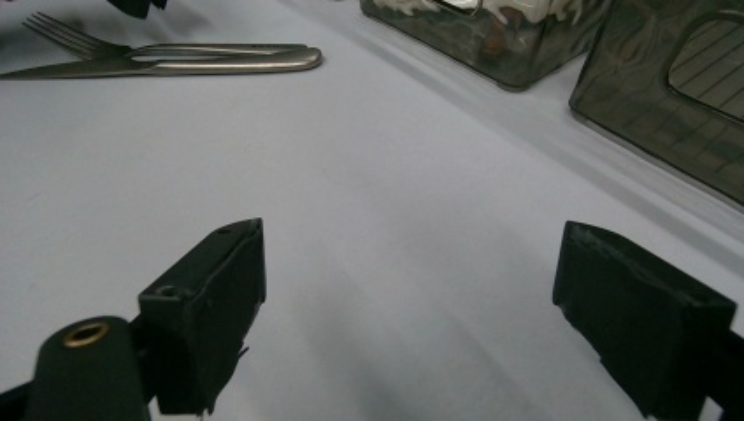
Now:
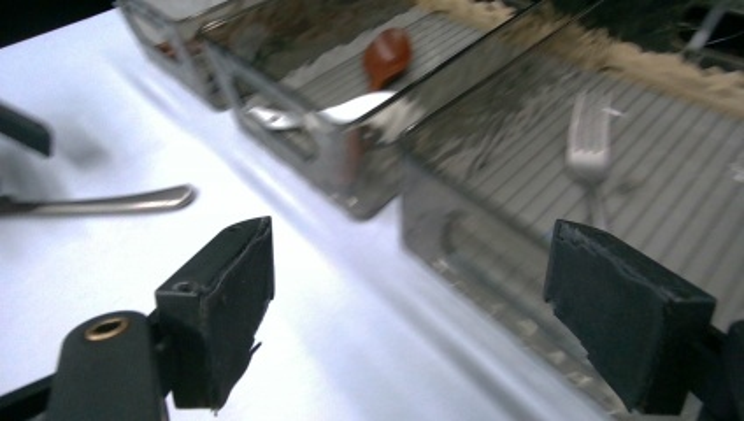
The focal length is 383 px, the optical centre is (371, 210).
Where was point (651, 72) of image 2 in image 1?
out of view
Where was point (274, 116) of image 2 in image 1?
out of view
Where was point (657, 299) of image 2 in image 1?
on the gripper
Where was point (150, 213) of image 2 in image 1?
[274, 76]
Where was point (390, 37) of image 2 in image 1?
out of view
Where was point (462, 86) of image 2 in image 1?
out of view
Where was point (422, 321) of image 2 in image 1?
[607, 182]
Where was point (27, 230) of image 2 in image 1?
[147, 86]
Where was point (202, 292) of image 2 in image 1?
on the gripper
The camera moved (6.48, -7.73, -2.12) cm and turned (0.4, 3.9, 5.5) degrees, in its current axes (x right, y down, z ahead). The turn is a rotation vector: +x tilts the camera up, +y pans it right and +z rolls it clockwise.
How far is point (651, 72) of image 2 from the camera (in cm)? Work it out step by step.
In image 1: out of view, so can't triangulate
Depth: about 28.9 cm
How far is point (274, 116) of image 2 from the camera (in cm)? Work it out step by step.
In image 1: out of view, so can't triangulate
Depth: about 24.6 cm
